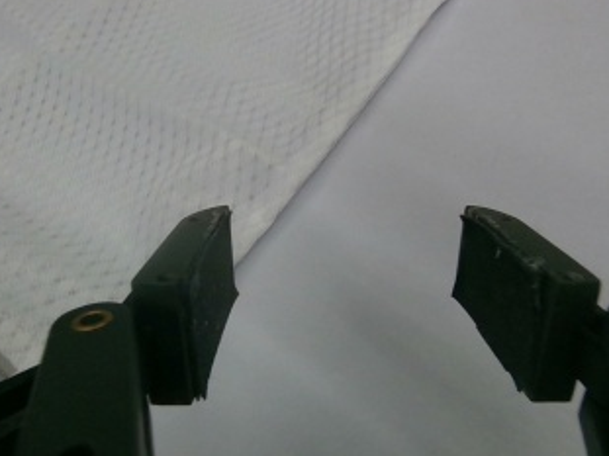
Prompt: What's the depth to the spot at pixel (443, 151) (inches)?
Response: Approximately 6.6 inches

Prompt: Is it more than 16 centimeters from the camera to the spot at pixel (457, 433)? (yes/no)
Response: No

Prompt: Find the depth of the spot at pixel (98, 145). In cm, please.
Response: Approximately 18.3 centimeters

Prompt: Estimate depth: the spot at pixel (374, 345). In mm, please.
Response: Approximately 135 millimeters

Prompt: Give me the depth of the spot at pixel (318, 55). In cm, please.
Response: Approximately 19.7 centimeters

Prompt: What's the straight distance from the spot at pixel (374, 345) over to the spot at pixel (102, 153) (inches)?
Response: Approximately 5.3 inches

